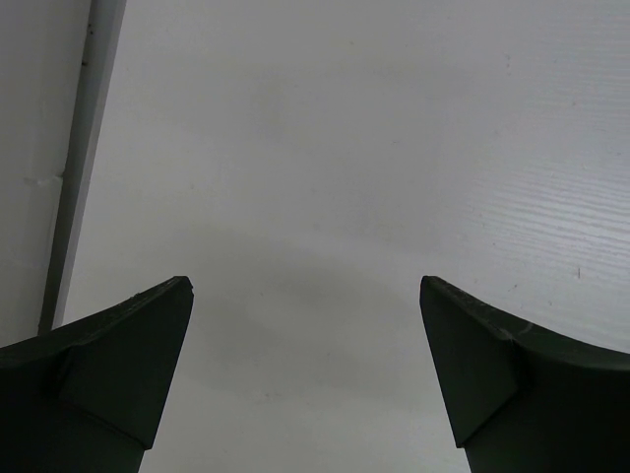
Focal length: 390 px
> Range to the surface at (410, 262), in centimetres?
24.6 centimetres.
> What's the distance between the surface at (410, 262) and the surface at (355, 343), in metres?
0.064 metres.
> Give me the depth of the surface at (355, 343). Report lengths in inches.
10.0 inches.
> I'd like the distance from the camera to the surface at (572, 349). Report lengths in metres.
0.077 metres.
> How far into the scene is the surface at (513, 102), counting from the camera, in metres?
0.231 metres.
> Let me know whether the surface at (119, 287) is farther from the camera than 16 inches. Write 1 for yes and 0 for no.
0
